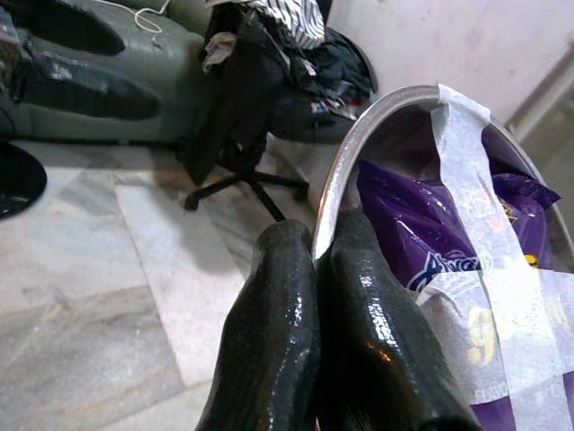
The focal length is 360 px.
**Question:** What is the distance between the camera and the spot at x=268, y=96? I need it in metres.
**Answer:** Approximately 0.941 metres.

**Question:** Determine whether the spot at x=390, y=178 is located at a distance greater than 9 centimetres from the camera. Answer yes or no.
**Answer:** Yes.

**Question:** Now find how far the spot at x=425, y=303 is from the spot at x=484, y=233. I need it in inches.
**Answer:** Approximately 1.5 inches.

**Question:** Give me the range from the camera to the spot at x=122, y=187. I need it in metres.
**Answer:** Approximately 1.188 metres.

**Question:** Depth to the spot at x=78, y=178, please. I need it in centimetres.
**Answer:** Approximately 113.6 centimetres.

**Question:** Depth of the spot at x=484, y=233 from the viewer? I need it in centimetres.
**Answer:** Approximately 12.0 centimetres.

